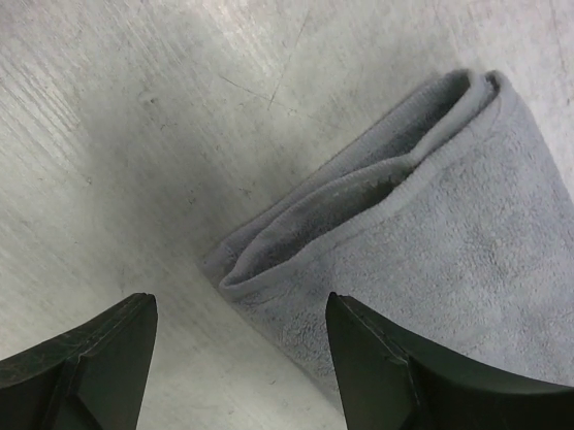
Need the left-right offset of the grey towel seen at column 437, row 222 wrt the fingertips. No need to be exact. right by 73 mm
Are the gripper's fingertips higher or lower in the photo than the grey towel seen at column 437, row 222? lower
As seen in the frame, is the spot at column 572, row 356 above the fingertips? no
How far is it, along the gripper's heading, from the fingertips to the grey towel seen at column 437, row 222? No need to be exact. 18 mm
